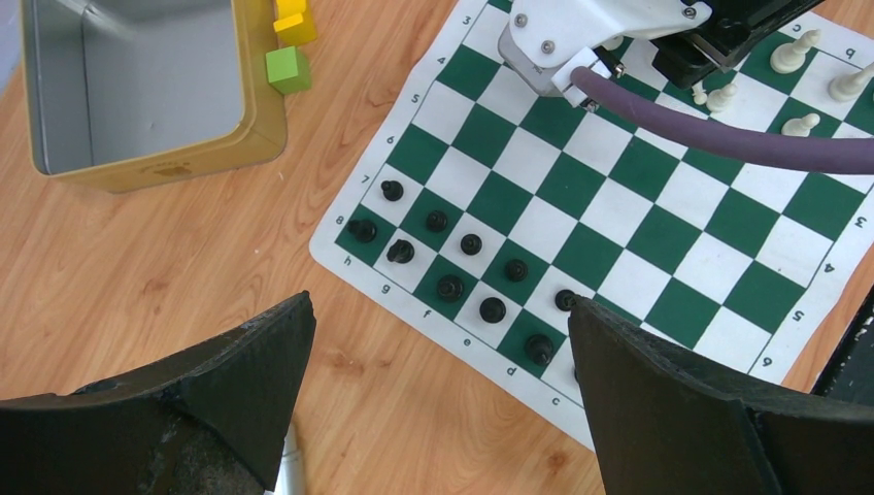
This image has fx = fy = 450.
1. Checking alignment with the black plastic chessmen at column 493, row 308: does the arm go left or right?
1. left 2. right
2.
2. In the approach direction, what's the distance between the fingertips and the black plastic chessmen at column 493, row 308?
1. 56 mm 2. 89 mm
2.
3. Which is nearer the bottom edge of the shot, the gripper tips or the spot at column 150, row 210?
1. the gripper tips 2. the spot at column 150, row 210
1.
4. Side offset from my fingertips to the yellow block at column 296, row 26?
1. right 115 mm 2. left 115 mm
2.
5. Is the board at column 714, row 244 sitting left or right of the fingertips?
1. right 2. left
1.
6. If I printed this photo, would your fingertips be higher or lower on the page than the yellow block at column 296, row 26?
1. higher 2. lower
2.
